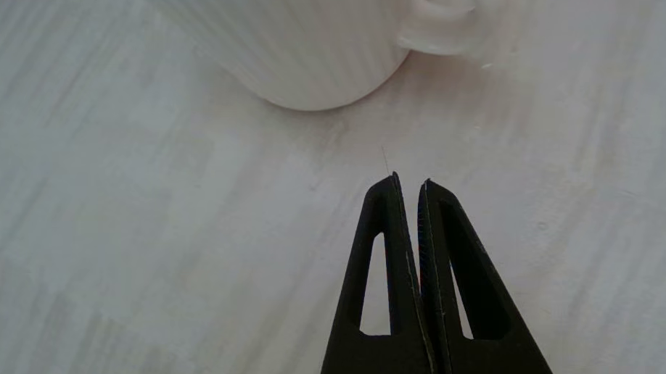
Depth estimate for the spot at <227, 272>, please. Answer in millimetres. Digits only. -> 205
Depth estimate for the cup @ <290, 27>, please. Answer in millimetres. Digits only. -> 140
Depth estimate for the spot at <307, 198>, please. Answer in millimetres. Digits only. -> 203
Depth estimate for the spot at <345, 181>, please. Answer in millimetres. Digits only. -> 200
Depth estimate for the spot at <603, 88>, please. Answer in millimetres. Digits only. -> 178
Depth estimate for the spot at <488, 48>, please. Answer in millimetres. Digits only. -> 195
